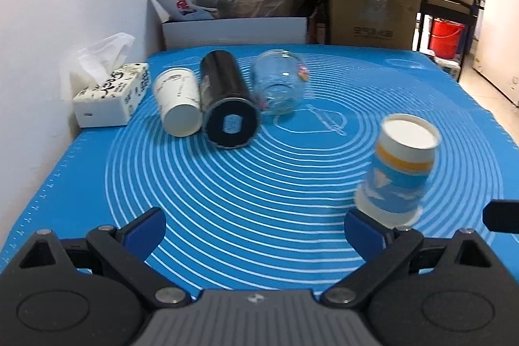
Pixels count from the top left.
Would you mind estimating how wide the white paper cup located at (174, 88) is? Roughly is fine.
2 inches
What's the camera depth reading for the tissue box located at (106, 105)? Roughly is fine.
15 inches
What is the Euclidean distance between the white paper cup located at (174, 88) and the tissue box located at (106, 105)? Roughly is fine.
4 inches
